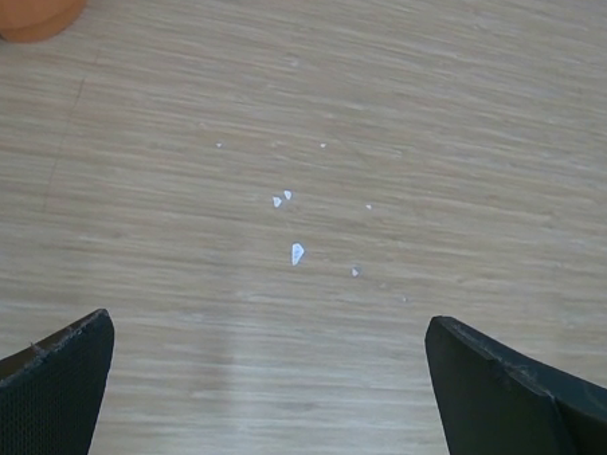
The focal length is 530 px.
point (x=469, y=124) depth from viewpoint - 46.4 centimeters.
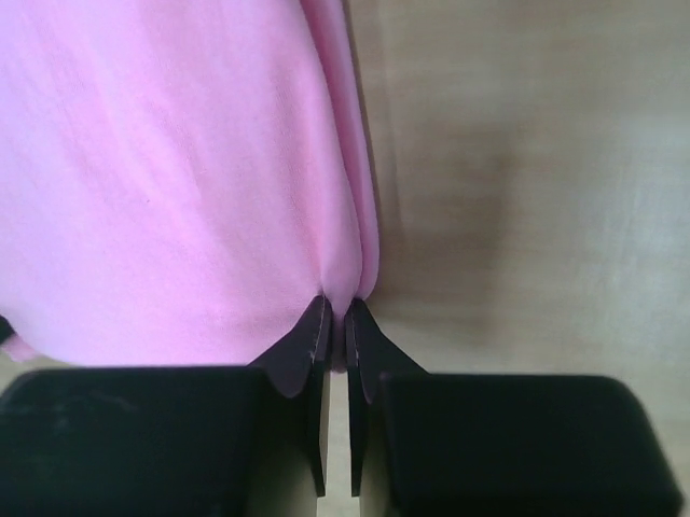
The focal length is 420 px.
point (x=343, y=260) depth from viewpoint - 13.8 centimeters.
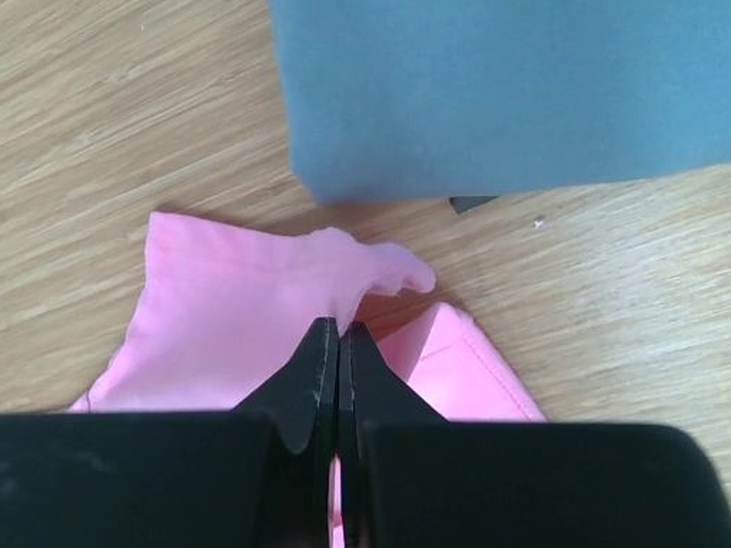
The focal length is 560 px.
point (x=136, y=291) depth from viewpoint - 27.4 centimeters.
